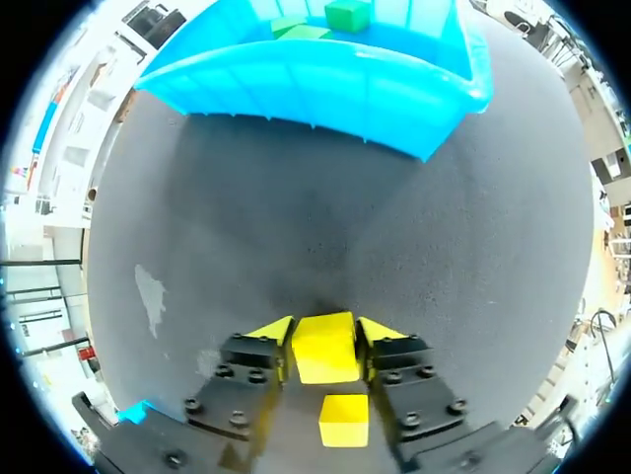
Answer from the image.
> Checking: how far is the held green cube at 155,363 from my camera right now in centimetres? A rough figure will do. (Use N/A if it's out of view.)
N/A
> Tell me the distance from the viewpoint to the yellow cube at 324,348. In centimetres, please. A rough figure will do. (Use N/A if it's out of view.)
8 cm
